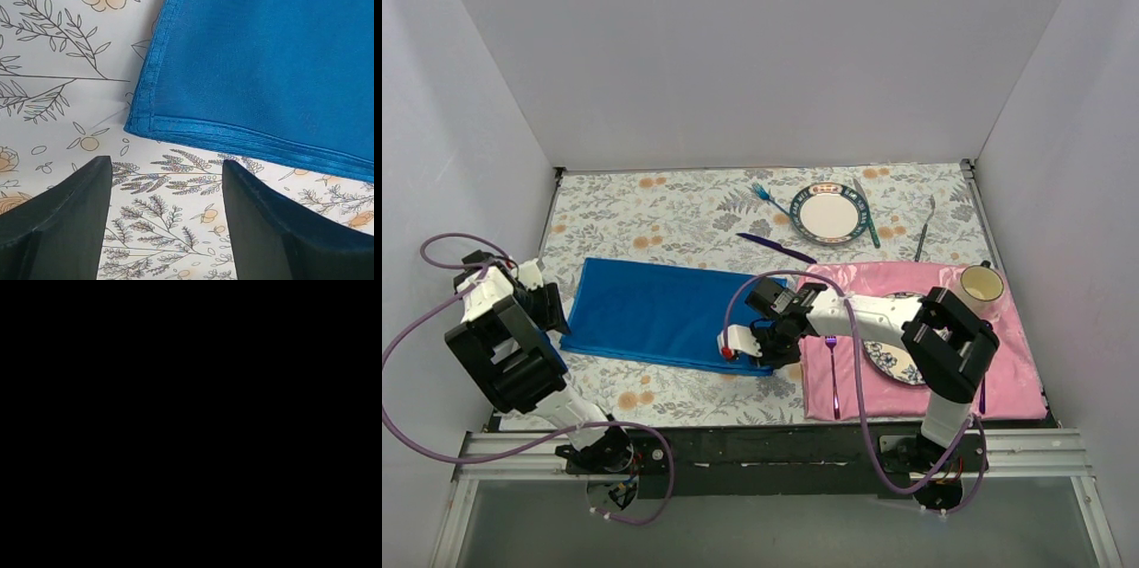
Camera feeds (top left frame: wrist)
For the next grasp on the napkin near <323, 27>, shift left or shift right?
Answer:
right
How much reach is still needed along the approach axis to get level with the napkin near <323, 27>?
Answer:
6.2 centimeters
